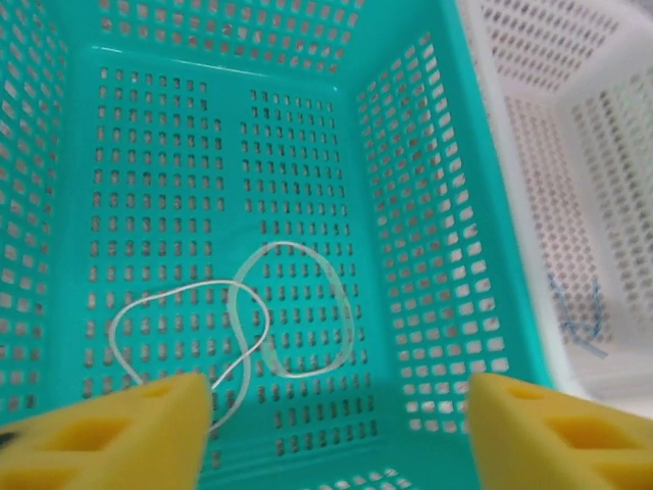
In this photo, of point (339, 449) and point (38, 88), the one closer to the camera is point (38, 88).
The z-distance from the camera to point (21, 324) is 18 cm.
Point (38, 88) and point (24, 259) are 9 cm apart.
Of point (71, 189) and point (24, 259), the shallower in depth is point (24, 259).
Measured from the camera, point (322, 112) is 32 cm away.
